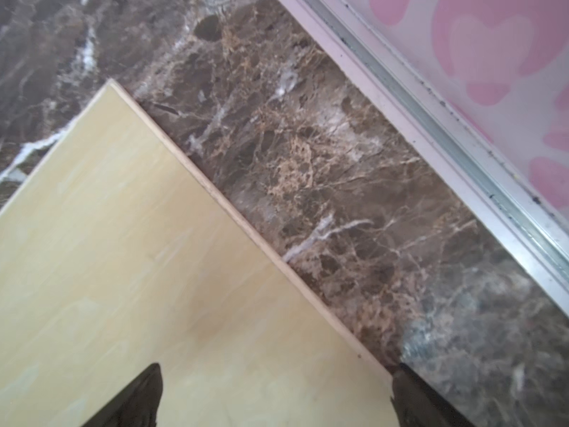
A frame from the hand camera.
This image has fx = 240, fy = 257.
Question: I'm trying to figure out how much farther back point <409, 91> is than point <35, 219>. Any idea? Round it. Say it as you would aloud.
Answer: Four centimetres.

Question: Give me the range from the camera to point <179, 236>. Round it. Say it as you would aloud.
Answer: Twelve centimetres.

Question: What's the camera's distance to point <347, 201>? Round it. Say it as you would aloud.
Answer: Twelve centimetres.

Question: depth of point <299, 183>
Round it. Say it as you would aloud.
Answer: Twelve centimetres.

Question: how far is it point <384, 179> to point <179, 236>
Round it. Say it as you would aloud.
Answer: Eleven centimetres.

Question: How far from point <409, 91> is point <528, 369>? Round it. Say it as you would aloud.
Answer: Sixteen centimetres.

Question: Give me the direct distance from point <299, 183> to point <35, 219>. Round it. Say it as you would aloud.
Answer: Sixteen centimetres.

